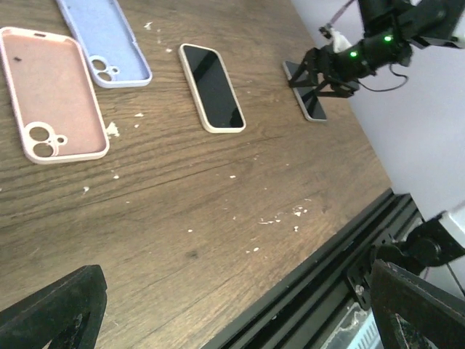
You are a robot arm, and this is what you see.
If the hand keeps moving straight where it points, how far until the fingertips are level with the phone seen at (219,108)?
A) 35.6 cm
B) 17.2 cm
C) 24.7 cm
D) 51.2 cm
A
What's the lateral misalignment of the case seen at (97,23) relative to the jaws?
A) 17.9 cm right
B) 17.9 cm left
B
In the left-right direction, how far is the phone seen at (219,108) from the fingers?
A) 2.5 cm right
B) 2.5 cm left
B
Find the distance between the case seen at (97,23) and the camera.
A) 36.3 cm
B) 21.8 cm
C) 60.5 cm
A
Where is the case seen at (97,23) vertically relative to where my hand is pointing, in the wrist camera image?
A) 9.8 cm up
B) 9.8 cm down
A
